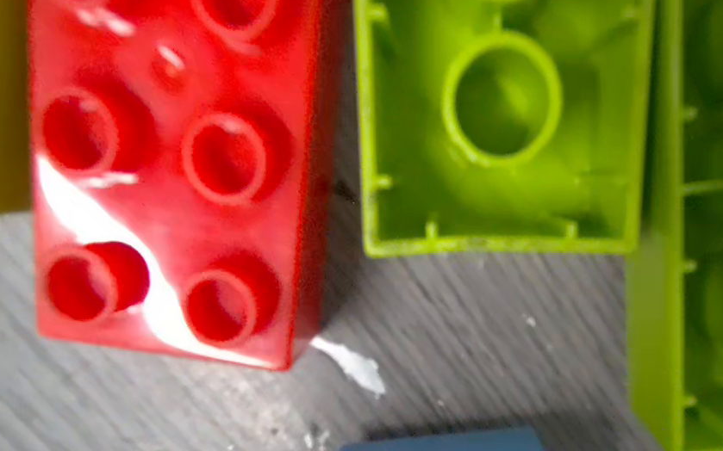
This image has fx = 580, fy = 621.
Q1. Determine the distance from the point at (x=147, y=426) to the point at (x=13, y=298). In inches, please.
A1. 1.1 inches

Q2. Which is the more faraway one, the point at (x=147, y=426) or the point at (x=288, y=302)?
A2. The point at (x=147, y=426)

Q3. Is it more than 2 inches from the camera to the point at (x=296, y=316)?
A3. Yes

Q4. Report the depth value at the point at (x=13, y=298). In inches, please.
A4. 3.9 inches

